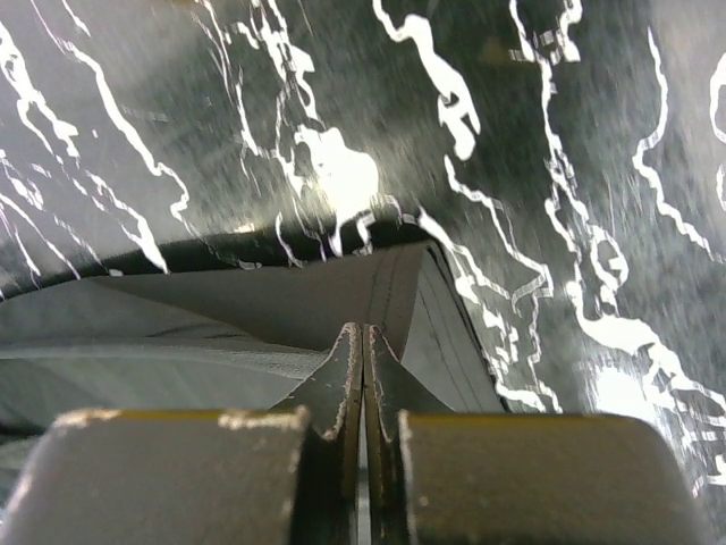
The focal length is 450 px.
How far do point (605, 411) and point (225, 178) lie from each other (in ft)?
0.710

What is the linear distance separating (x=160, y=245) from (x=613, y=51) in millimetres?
225

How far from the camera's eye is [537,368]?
0.706 ft

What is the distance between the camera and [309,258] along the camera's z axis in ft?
0.719

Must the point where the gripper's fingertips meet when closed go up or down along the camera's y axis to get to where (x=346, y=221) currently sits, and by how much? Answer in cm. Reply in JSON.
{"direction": "up", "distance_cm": 4.5}

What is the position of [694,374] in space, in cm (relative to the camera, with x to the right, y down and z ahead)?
(14.5, 4.3, 19.4)

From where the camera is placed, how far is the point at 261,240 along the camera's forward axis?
22.1 cm

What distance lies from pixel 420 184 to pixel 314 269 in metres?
0.066

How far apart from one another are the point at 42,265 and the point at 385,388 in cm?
28.0

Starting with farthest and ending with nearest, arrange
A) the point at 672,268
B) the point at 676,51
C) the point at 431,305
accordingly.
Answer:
1. the point at 431,305
2. the point at 672,268
3. the point at 676,51

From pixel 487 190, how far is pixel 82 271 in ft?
0.796

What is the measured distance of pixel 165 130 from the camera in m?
0.206

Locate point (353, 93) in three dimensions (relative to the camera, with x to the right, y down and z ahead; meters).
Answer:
(-0.006, -0.073, 0.175)

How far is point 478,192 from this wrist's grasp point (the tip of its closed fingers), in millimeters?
78

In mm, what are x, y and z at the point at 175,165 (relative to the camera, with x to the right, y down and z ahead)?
(-93, -54, 214)

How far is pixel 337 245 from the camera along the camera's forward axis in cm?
21.2

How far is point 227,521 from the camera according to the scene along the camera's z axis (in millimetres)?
30

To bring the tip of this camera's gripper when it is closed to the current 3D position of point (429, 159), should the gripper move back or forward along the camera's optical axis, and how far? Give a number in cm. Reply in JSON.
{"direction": "forward", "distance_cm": 3.1}

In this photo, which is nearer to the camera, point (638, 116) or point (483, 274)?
point (638, 116)

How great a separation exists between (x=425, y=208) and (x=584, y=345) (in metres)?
0.097

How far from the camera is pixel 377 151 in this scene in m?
0.184

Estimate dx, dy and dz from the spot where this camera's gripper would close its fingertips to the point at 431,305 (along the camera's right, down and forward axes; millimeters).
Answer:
(32, -6, 61)

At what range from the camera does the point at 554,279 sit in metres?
0.191

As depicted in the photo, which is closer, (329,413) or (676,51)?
(329,413)

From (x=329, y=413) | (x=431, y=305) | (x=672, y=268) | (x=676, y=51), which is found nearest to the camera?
(x=329, y=413)

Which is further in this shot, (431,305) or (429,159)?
(431,305)

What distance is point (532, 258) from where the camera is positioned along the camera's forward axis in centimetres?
18.9
